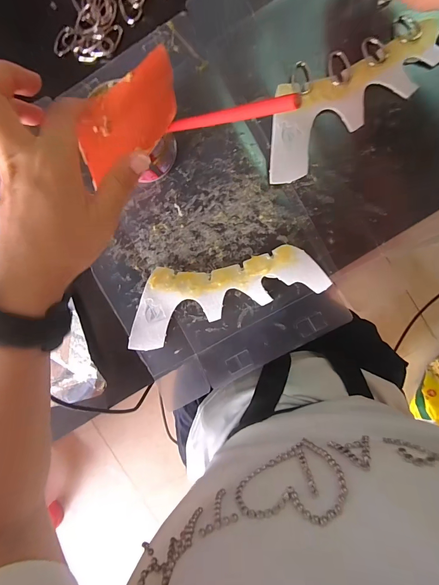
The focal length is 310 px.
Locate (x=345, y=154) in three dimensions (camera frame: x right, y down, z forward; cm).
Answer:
(12.4, -13.6, 30.5)

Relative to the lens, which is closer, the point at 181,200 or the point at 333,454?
the point at 333,454

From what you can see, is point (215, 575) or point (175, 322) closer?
point (215, 575)

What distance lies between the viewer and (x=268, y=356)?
0.327 m

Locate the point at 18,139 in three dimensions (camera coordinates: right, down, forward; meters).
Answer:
(-0.120, -0.092, 0.185)

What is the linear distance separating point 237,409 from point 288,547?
20.3cm

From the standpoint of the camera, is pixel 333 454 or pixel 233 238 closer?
pixel 333 454

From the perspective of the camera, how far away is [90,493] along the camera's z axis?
1.195 m

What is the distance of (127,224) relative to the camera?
0.336 metres

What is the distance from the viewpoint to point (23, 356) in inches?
7.92

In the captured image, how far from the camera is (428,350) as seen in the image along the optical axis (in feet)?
3.334

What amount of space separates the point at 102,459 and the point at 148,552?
1125mm

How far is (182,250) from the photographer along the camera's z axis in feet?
1.092

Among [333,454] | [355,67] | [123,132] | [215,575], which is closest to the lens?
[215,575]

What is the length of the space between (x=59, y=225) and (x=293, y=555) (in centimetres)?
23.9

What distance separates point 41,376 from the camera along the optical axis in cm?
23.2

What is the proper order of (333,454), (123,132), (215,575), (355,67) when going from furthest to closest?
(355,67) → (123,132) → (333,454) → (215,575)

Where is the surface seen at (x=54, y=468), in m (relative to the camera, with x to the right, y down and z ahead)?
(-0.618, 0.657, 1.154)

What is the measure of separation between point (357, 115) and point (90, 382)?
398 mm

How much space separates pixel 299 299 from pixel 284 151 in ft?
0.492

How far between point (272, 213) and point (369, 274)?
0.798 m

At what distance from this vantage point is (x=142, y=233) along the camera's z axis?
1.099 ft

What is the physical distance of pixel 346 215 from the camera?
12.20 inches
